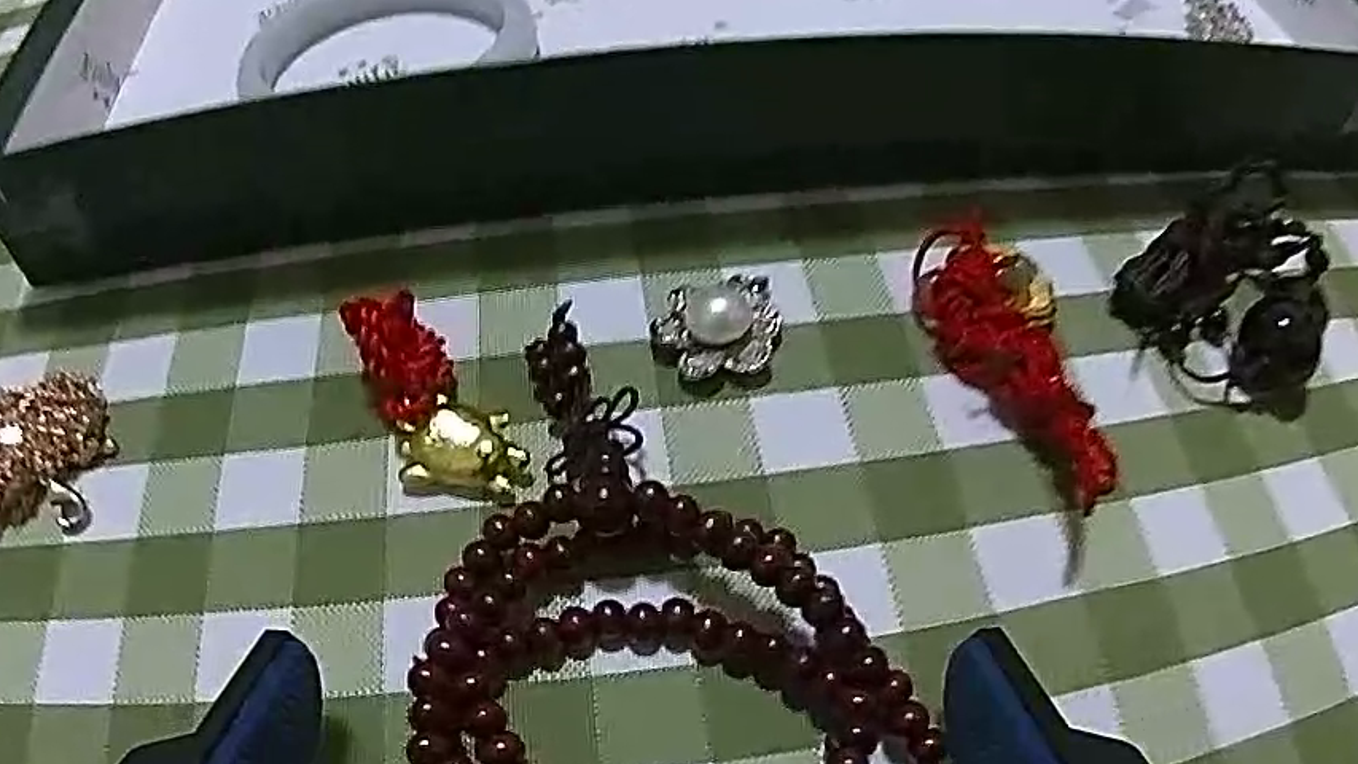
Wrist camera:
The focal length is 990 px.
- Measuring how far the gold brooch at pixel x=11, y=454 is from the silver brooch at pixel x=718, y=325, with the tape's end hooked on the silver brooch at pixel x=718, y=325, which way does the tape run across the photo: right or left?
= left
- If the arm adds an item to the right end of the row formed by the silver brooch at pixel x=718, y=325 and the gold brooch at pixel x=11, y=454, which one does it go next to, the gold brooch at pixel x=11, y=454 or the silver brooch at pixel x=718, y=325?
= the silver brooch
